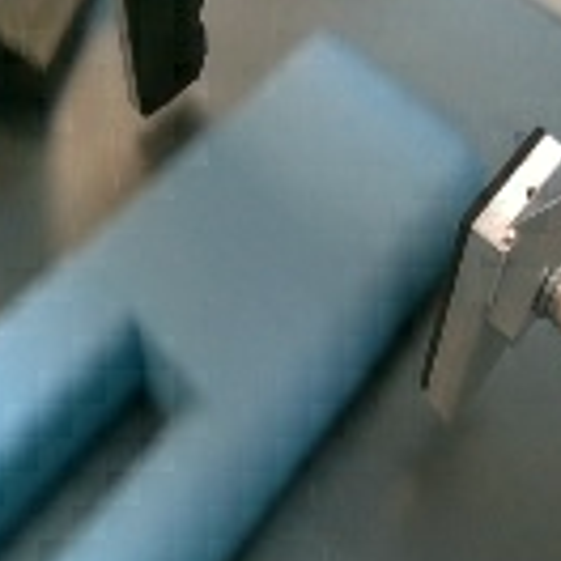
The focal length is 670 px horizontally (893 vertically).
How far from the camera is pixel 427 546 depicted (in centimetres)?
12.6

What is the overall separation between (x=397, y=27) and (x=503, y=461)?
0.355ft

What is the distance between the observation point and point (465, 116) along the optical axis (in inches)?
7.33

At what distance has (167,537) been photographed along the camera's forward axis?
0.344 feet

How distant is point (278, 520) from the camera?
0.414 feet

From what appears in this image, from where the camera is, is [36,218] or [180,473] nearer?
[180,473]

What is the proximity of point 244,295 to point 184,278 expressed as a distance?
1.2cm

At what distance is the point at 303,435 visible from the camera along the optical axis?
121mm

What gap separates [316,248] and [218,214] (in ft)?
0.07

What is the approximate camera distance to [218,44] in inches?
7.56

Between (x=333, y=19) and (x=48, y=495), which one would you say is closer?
(x=48, y=495)

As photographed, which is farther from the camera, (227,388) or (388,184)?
(388,184)

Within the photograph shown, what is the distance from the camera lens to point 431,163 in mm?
147

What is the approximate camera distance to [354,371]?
129 mm

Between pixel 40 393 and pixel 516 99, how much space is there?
0.14 m

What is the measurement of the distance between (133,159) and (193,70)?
0.075 feet

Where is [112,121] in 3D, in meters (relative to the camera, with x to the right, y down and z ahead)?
(-0.044, -0.031, 0.174)

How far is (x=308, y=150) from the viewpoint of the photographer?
0.479 ft

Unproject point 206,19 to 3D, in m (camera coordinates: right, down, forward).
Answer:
(-0.022, -0.057, 0.197)

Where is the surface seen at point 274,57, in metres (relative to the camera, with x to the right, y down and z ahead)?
(-0.002, -0.047, 0.191)

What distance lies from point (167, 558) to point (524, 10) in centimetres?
17.3

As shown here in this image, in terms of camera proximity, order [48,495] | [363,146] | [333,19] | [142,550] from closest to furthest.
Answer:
[142,550], [48,495], [363,146], [333,19]

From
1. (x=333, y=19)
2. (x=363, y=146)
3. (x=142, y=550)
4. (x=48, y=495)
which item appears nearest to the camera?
(x=142, y=550)
